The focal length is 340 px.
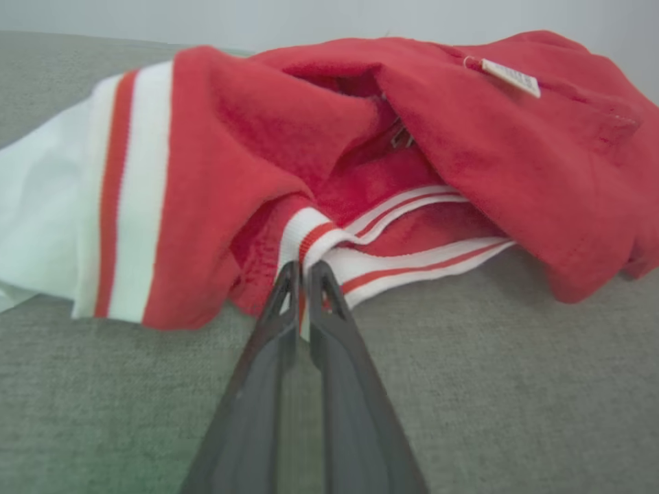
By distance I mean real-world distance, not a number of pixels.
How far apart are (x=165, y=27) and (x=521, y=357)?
1.756 feet

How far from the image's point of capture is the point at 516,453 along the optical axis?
109mm

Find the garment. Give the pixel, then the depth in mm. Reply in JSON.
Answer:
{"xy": [477, 151], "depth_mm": 141}

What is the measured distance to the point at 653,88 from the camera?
650 mm

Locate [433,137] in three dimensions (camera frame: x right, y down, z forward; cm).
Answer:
(4.2, -4.5, 14.2)

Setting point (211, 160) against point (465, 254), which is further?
point (465, 254)

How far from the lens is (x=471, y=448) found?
0.350ft

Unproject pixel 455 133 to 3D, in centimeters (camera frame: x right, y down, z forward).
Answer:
(5.0, -4.6, 14.0)

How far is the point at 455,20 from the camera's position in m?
0.506

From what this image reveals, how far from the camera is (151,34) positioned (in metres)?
0.429

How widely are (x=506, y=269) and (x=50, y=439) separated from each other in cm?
18.2

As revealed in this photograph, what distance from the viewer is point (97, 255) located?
85 millimetres

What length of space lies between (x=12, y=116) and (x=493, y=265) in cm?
25.7

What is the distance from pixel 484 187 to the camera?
141 mm

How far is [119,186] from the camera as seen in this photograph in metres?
0.085

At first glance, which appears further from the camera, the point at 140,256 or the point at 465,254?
the point at 465,254

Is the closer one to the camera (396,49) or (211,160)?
(211,160)

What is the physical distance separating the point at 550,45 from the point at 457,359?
0.653 ft
